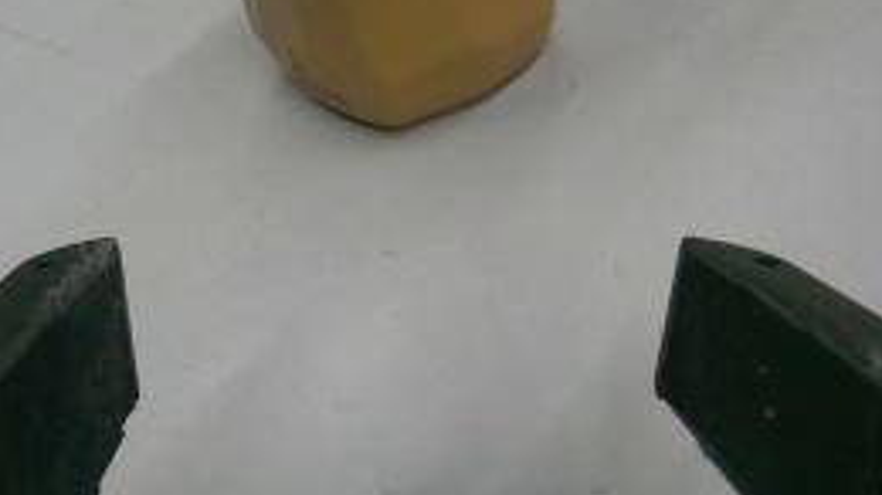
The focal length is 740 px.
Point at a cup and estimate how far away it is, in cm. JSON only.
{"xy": [398, 11], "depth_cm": 16.4}
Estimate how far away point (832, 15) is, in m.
0.176
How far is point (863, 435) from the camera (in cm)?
7.2
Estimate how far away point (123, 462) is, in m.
0.150
